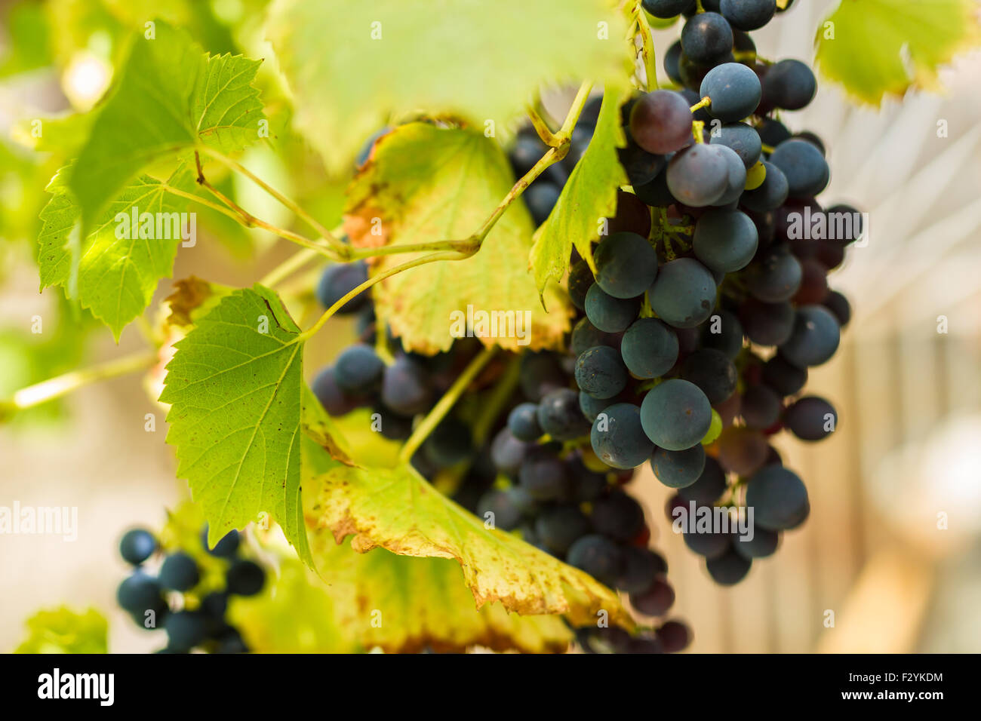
| depth to the grape cluster at (186, 593) (m) | 0.317 |
| range the single grape at (676, 414) to the spot at pixel (225, 17) (m) | 0.266 |
| the single grape at (676, 414) distance from viewpoint (m) | 0.203 |
| range the grape stem at (444, 404) to the yellowing grape leaf at (454, 538) (m) | 0.047 |
| range the grape cluster at (186, 593) to the ripe blue grape at (683, 293) (m) | 0.209 |
